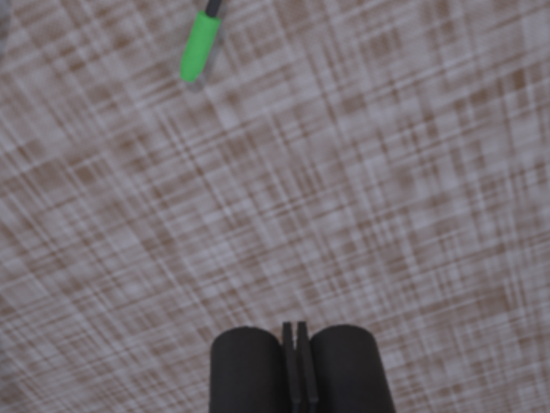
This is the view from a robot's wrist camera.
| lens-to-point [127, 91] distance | 26.5 cm |
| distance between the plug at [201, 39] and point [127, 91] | 4.8 cm |
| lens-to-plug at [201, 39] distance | 24.4 cm |
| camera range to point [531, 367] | 40.4 cm |
